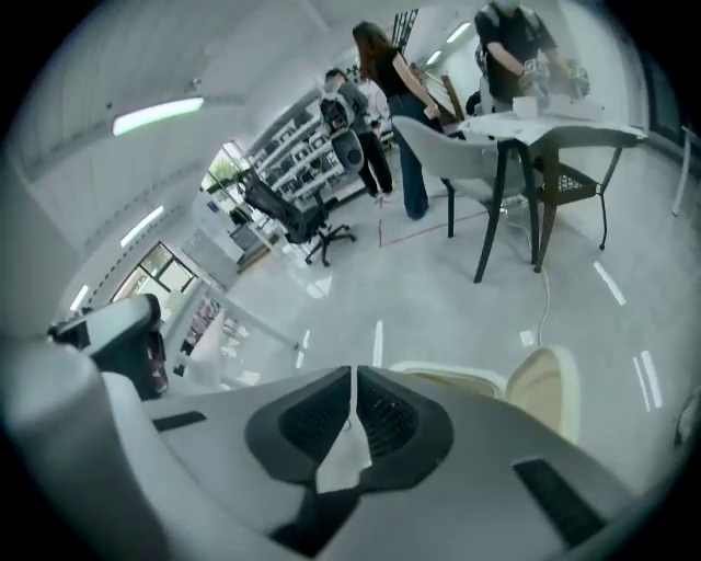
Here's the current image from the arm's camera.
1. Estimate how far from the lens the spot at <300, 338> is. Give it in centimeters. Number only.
119.6
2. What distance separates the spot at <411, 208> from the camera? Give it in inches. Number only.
53.2
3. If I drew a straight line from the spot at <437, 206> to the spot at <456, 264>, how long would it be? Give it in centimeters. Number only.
77.6
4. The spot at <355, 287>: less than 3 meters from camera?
yep
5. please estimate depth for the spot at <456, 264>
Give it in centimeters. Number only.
88.2
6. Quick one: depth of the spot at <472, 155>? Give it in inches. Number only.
14.3
